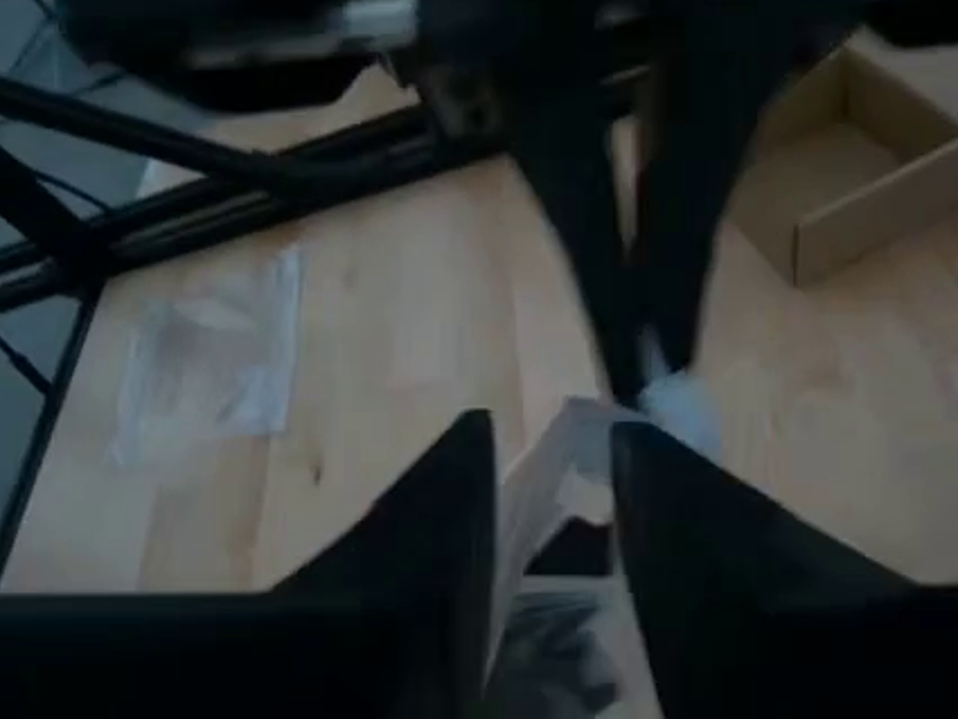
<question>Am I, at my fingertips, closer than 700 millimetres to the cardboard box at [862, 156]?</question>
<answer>Yes</answer>
